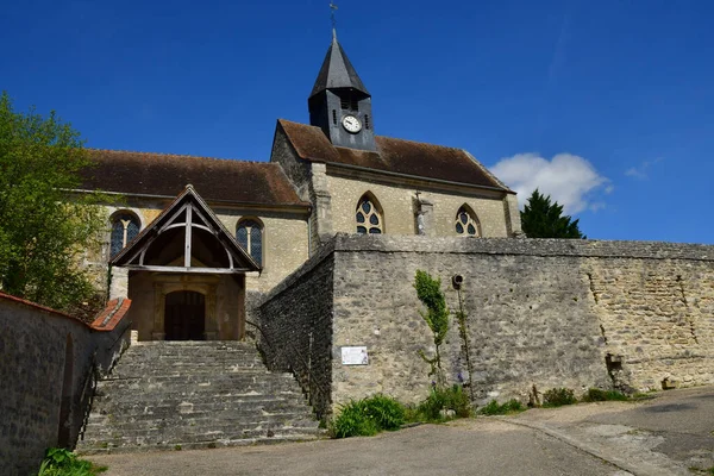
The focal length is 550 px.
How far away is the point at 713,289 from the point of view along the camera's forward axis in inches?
571

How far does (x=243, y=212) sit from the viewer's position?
22.0 metres

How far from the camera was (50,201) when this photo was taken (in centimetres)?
1498

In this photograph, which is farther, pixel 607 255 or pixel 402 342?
pixel 607 255

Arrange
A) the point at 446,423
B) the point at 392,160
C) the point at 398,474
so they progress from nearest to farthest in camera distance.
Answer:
the point at 398,474
the point at 446,423
the point at 392,160

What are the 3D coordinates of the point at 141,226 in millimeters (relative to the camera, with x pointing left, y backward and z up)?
(8297, -21016, 434)

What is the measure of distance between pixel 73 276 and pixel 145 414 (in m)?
7.46

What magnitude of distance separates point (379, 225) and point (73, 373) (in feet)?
52.8

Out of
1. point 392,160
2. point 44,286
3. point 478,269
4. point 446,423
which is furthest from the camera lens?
point 392,160

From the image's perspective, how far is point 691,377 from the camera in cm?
1335

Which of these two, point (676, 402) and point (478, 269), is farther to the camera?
point (478, 269)

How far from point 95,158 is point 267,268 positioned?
28.0 ft

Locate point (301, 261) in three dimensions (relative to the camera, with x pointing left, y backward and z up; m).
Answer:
(2.24, -22.17, -0.94)

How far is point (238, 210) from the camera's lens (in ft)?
72.0

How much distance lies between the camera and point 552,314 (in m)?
12.9

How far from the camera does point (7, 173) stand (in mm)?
14781

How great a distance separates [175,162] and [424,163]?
461 inches

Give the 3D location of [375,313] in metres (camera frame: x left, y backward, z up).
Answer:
(-0.39, -11.65, -1.61)

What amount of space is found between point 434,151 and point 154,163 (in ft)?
46.7

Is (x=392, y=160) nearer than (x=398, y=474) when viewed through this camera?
No

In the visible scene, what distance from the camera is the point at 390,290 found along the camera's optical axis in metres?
11.9

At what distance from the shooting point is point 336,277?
11617 millimetres

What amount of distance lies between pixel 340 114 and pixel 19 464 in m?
22.7
